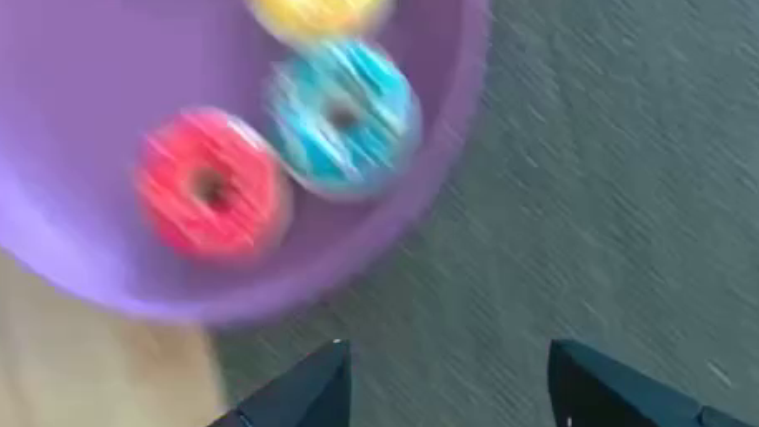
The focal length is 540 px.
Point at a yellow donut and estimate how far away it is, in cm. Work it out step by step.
Pixel: (310, 12)
Opposite edges: (256, 12), (385, 12)
Size in pixels = 385 - 256 = 129 px
True size ~ 4.5 cm
Distance from the camera = focal length * true size / size in pixels = 540 * 4.5 / 129 = 18.8 cm
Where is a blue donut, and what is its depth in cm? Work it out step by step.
Pixel: (343, 106)
Opposite edges: (306, 52), (381, 187)
Size in pixels = sqrt((381 - 306)**2 + (187 - 52)**2) = 154 px
True size ~ 5.1 cm
Distance from the camera = focal length * true size / size in pixels = 540 * 5.1 / 154 = 17.9 cm
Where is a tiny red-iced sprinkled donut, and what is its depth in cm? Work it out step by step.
Pixel: (216, 191)
Opposite edges: (174, 122), (253, 258)
Size in pixels = sqrt((253 - 174)**2 + (258 - 122)**2) = 157 px
True size ~ 5.1 cm
Distance from the camera = focal length * true size / size in pixels = 540 * 5.1 / 157 = 17.5 cm
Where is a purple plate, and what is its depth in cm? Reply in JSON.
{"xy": [65, 63], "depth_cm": 19.8}
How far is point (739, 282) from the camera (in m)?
0.183
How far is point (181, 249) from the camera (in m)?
0.178
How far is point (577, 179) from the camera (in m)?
0.188
